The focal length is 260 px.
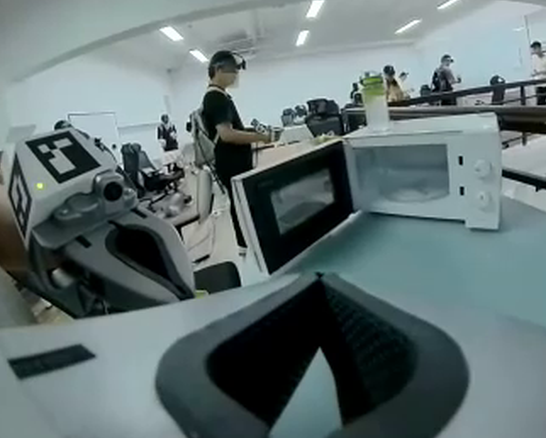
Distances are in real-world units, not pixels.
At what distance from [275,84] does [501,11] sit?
4.872m

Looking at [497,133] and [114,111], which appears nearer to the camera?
[497,133]

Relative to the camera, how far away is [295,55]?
13.548 feet

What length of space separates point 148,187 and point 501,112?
448.9cm

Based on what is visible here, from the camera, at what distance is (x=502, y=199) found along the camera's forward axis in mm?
581

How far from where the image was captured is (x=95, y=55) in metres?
3.274

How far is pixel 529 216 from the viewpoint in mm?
471

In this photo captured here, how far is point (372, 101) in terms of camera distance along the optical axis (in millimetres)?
615

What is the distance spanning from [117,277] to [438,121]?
2.614 feet

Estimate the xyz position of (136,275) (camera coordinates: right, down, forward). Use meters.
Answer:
(-0.100, 0.045, 0.191)

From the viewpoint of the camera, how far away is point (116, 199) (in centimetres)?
22.4

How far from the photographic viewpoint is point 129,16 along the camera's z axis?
1773 mm

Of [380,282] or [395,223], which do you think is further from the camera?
[395,223]

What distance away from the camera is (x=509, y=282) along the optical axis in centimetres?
35.1

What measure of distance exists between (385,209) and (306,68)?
448.3 centimetres

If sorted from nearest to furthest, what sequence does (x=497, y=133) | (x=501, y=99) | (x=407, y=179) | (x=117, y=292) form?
1. (x=117, y=292)
2. (x=497, y=133)
3. (x=407, y=179)
4. (x=501, y=99)

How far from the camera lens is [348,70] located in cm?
417.3

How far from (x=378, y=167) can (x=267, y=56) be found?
450.0cm

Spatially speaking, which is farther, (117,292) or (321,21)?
(321,21)

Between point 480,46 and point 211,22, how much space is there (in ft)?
17.273

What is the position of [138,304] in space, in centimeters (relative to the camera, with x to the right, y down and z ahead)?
(-9.6, 6.4, 18.4)

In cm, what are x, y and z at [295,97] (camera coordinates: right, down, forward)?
(38.0, -227.8, 446.3)

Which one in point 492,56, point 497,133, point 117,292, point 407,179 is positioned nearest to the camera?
point 117,292
